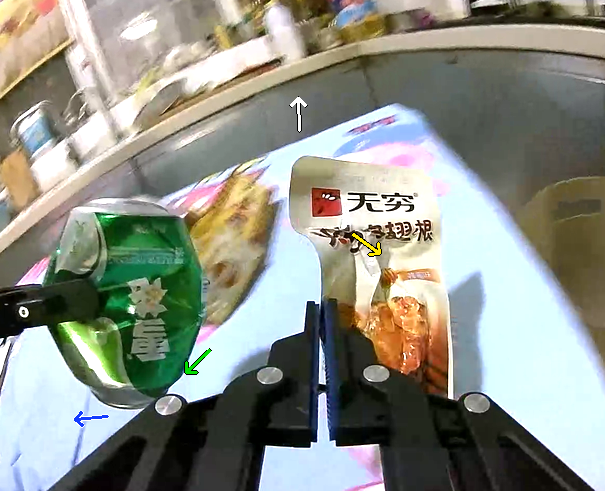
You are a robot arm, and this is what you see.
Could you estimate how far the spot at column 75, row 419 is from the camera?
roughly 22.6 cm
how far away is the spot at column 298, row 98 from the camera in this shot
roughly 89.0 cm
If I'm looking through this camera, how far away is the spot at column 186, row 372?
roughly 23.3 cm
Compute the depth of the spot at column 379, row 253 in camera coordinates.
roughly 14.7 cm
